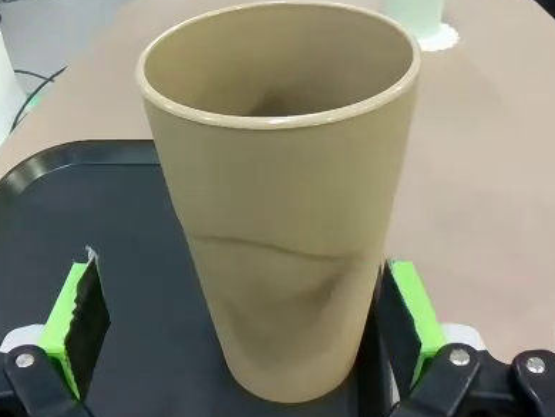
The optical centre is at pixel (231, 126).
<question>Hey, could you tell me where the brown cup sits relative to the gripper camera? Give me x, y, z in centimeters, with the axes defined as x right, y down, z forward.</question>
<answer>(1.1, 1.4, 13.0)</answer>
